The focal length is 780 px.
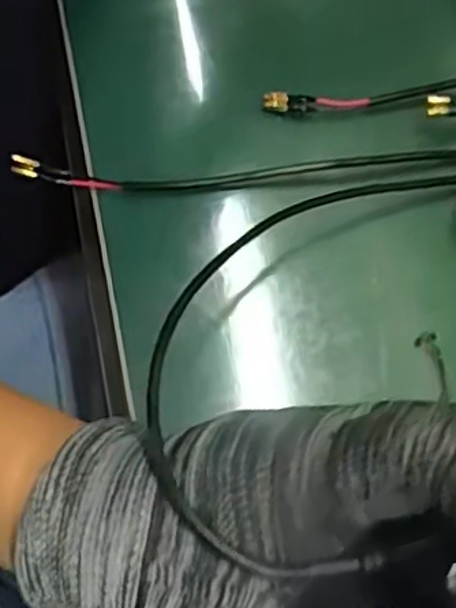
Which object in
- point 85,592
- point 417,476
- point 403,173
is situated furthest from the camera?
point 403,173

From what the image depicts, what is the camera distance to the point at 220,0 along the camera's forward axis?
642 millimetres

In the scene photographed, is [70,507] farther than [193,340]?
No

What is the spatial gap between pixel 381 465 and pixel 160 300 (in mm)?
191

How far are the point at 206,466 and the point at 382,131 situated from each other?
0.644 ft

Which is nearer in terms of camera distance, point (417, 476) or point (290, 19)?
point (417, 476)

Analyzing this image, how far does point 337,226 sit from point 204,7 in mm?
366

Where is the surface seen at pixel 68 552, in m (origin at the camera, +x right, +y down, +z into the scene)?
(-0.043, 0.068, 0.211)

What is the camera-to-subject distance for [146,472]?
0.210 meters

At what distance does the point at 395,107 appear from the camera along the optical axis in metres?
0.342

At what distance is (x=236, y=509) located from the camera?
192 millimetres

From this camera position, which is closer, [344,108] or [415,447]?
[415,447]

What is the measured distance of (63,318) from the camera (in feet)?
1.545

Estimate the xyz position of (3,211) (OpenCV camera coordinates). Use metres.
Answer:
(-0.117, -0.048, 0.409)

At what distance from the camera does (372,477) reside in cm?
17.8

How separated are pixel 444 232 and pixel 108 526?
0.662 ft

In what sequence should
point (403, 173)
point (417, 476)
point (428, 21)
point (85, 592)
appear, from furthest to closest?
point (428, 21)
point (403, 173)
point (85, 592)
point (417, 476)

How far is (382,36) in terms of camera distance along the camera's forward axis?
2.150 ft

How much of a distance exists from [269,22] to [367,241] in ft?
1.269

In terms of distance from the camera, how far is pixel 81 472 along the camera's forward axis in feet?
0.722

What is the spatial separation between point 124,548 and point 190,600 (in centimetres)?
2.2

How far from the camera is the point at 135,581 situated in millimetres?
196

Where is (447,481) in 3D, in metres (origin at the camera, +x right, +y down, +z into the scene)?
(0.048, 0.039, 0.169)
